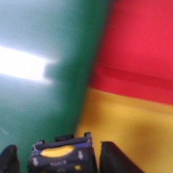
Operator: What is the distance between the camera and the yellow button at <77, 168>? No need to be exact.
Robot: 0.11 metres
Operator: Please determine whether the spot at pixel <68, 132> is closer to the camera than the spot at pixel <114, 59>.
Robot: yes
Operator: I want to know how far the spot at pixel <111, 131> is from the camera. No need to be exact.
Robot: 0.28 metres
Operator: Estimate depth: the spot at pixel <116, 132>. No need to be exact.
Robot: 0.28 metres
